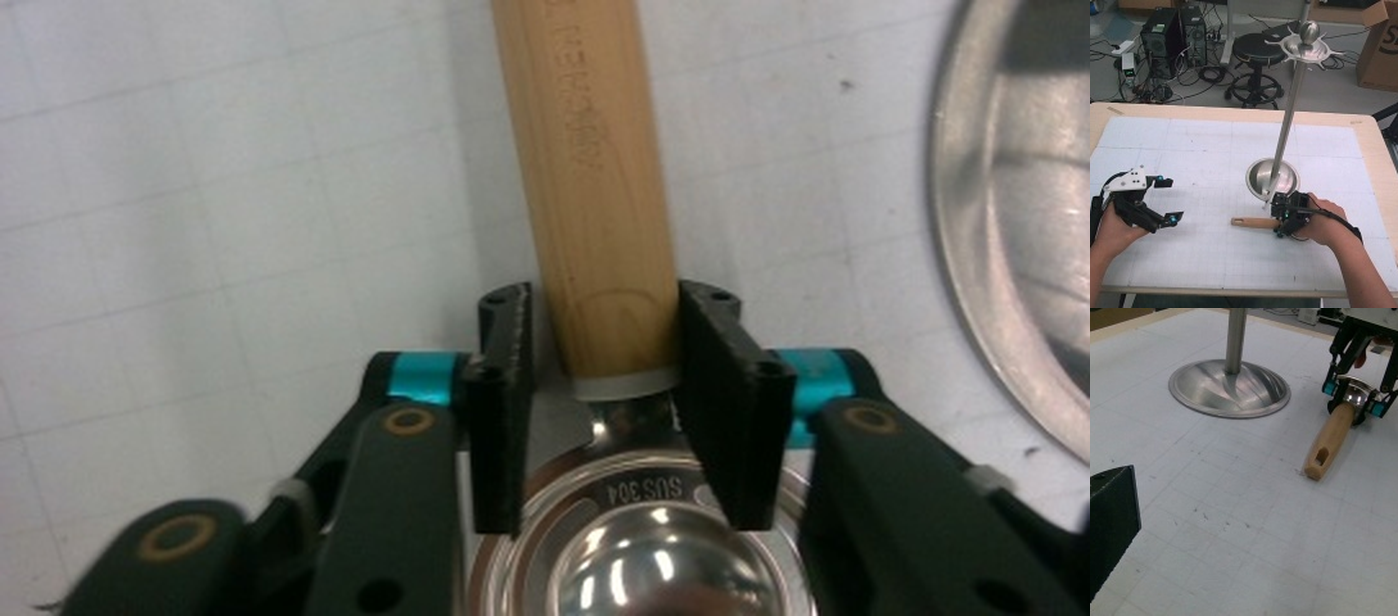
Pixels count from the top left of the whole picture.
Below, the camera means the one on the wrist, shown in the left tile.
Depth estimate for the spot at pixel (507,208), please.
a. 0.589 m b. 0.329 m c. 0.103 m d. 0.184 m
c. 0.103 m

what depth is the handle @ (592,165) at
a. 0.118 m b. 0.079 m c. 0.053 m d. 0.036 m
b. 0.079 m

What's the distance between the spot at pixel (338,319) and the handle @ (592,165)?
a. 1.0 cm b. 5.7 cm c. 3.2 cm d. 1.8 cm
b. 5.7 cm

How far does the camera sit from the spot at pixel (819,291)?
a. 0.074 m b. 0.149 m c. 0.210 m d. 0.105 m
d. 0.105 m

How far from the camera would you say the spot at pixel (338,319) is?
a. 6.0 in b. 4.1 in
b. 4.1 in

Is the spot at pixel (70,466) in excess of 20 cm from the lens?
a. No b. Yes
a. No

